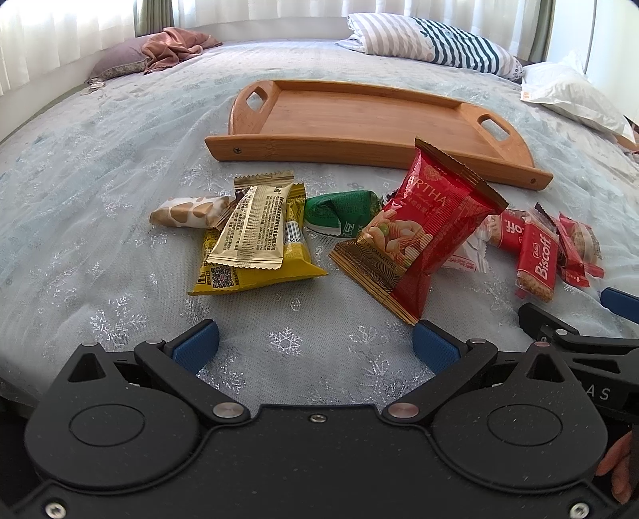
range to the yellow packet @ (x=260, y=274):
6 inches
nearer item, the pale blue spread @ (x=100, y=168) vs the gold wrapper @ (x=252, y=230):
the gold wrapper
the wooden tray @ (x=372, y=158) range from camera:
10 inches
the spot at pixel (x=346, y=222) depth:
8 inches
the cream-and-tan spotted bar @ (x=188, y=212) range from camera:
7 inches
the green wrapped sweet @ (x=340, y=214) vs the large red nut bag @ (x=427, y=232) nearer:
the large red nut bag
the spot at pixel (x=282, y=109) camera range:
14 inches
